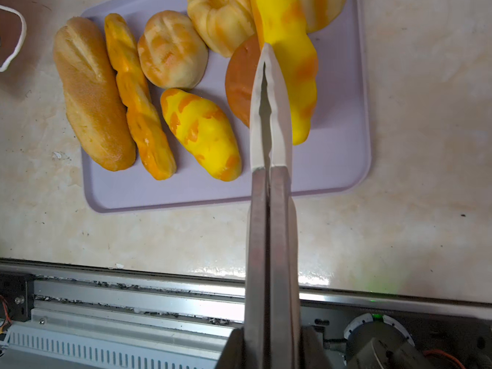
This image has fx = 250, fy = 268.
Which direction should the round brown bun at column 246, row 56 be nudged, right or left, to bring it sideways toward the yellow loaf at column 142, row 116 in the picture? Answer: left
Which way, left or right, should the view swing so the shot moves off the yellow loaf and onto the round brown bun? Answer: right
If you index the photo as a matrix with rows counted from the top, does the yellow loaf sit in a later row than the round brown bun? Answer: yes
